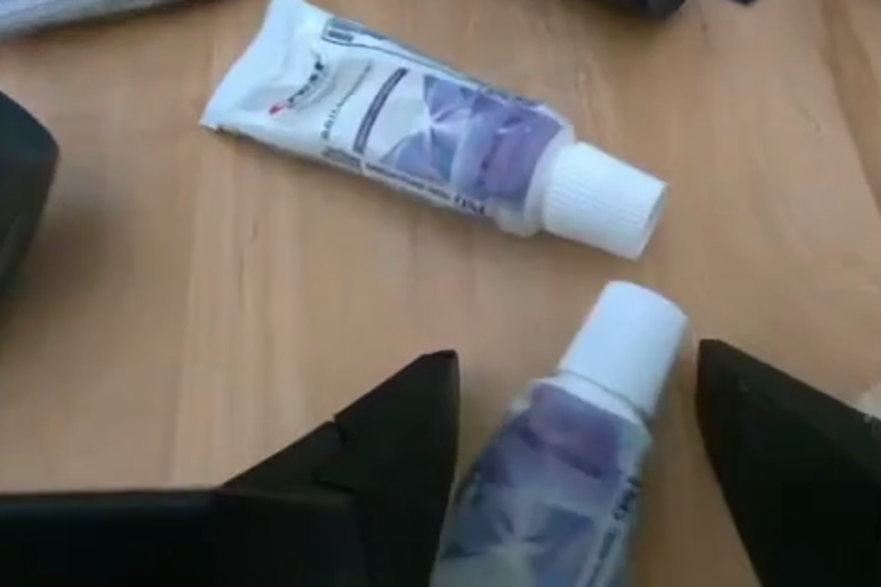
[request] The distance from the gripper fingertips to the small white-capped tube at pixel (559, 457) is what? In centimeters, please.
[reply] The small white-capped tube at pixel (559, 457) is 2.4 cm away.
